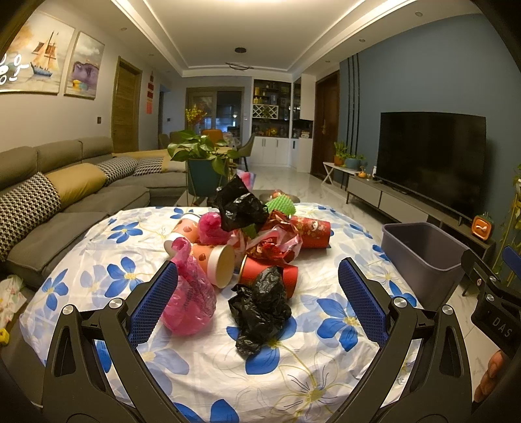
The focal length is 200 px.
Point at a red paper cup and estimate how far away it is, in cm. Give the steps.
Location: (315, 232)
Endpoints: (306, 248), (311, 218)
Span in the image = sqrt((311 - 306)**2 + (248 - 218)**2) = 30 px
Real span ~ 5.8 cm
Distance = focal length * real span / span in the image = 200 * 5.8 / 30 = 38.7 cm
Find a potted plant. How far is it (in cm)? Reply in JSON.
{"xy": [207, 165], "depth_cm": 71.5}
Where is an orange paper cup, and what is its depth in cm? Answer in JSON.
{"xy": [216, 260], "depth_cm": 29.1}
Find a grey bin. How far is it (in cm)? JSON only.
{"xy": [424, 253], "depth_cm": 44.3}
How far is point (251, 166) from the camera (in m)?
4.756
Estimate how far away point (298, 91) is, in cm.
432.9
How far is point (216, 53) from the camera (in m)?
3.187
